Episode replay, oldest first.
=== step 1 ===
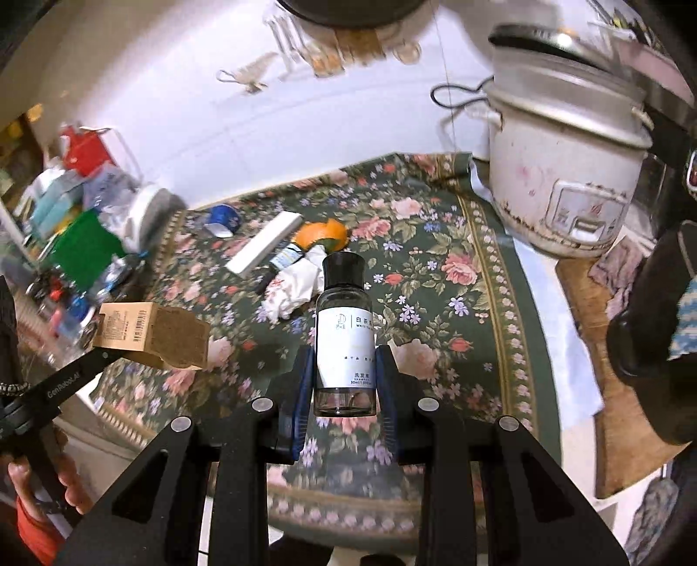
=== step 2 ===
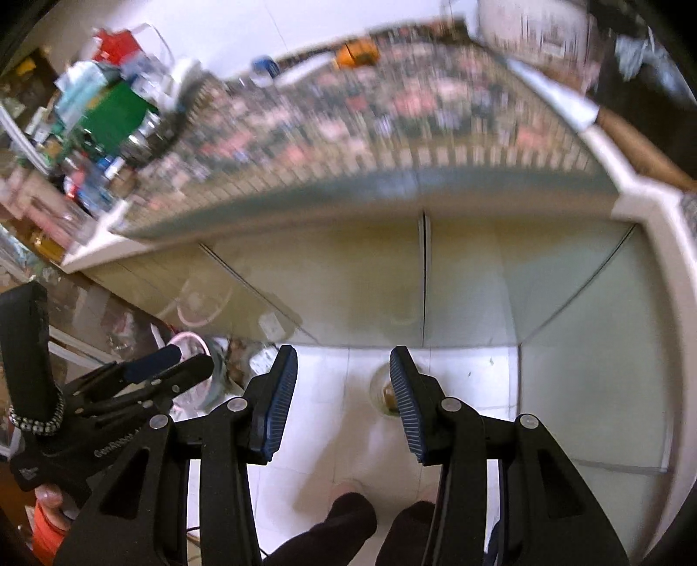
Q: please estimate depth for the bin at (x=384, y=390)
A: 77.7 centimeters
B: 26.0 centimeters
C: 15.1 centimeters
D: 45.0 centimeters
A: A
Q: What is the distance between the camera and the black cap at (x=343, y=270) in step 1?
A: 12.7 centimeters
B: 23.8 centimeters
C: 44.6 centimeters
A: A
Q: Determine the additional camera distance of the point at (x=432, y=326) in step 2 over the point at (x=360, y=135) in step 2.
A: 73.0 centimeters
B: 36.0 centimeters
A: B
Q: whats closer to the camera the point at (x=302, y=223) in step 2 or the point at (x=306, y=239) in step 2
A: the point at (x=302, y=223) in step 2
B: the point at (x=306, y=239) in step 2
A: A
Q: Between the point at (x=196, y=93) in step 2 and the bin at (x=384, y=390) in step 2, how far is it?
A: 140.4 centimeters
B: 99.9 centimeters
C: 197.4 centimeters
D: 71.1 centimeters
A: B
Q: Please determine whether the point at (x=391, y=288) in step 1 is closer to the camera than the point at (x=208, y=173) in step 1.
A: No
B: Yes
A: B
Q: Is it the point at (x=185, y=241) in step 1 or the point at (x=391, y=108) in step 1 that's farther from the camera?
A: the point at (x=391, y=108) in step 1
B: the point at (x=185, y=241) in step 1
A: B
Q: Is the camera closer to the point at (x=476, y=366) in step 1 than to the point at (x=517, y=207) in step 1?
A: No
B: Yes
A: B
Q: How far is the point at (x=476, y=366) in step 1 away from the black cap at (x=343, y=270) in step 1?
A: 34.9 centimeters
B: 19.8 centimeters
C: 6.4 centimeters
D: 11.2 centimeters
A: B
